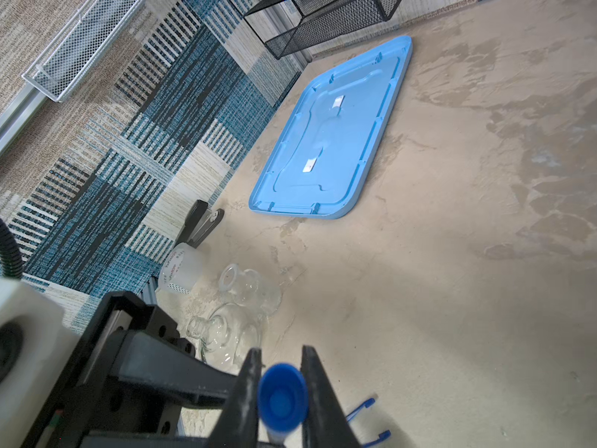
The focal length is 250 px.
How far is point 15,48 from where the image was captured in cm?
42.5

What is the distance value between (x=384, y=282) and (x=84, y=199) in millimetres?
655

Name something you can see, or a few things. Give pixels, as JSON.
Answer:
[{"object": "beaker", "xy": [181, 271]}]

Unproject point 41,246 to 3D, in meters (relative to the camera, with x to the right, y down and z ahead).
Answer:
(-0.578, 0.047, 0.527)

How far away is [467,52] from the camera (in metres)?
0.351

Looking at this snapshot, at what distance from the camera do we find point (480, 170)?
26.5cm

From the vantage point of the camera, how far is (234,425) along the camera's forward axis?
6.1 cm

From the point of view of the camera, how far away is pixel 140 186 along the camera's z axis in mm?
605

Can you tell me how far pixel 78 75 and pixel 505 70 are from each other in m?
0.639

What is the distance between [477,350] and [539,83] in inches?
10.16

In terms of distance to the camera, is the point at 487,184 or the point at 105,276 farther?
the point at 105,276

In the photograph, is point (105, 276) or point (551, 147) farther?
point (105, 276)

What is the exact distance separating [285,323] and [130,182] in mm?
523

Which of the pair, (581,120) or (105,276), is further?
(105,276)

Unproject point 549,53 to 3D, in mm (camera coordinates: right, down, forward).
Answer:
(261, -167, 280)

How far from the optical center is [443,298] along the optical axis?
231 millimetres

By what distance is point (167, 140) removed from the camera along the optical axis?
2.003ft

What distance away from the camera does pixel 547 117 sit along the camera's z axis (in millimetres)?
251
